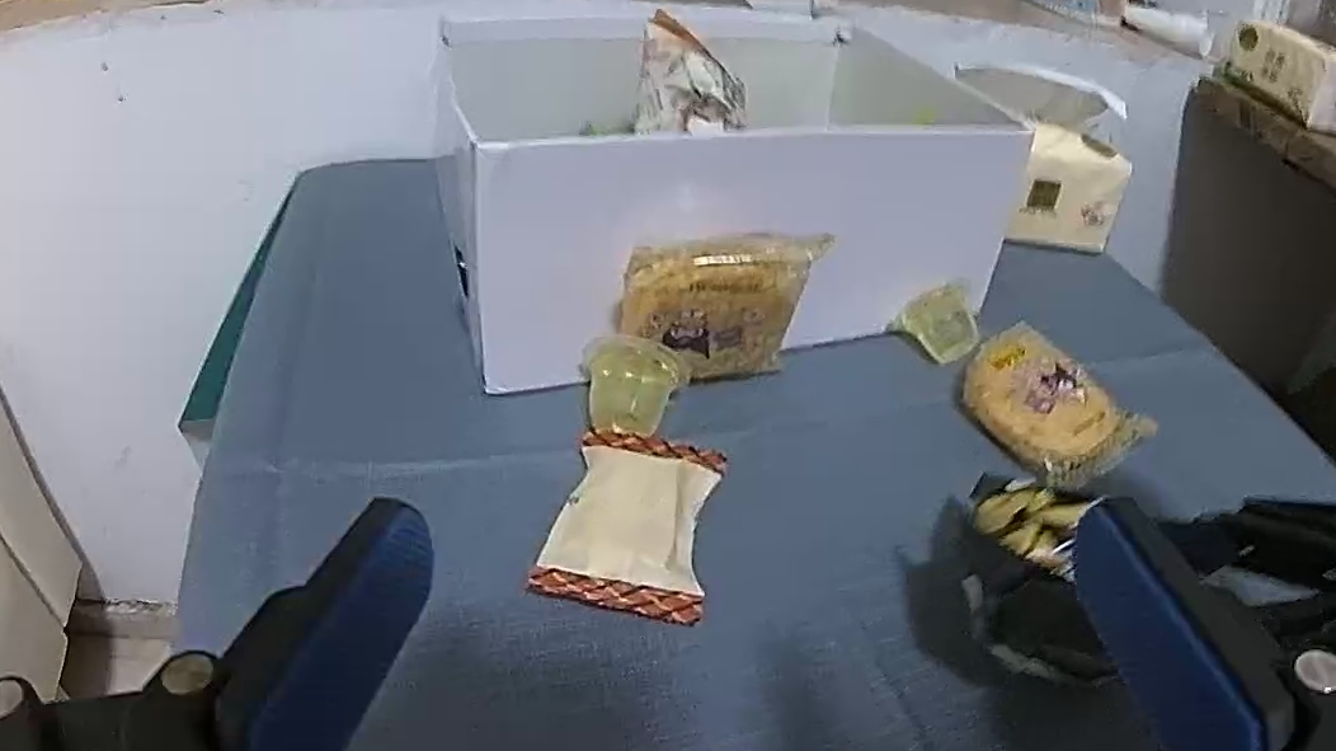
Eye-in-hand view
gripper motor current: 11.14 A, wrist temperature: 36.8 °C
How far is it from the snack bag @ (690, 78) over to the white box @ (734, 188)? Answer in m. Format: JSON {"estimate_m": 0.101}
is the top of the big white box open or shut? open
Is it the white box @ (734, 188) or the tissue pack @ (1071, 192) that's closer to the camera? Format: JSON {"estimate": "white box"}
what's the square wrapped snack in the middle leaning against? the white box
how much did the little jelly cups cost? there's no way to tell their price from the photo.
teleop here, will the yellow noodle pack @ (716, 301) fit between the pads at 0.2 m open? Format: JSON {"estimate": true}
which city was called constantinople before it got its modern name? istanbul was once called constantinople.
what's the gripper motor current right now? the gripper motor current is 11.14 A.
